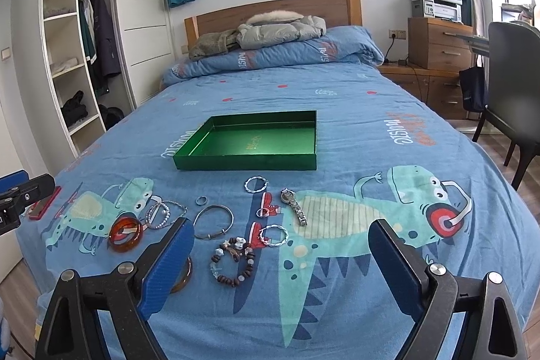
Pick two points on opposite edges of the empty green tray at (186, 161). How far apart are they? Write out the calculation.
Real size ≈ 30.8 cm
Edges: (187, 140), (316, 140)
Size in the image = 316 − 187 = 129 px
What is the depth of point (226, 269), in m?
0.270
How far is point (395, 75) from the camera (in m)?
1.524
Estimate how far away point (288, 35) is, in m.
1.384
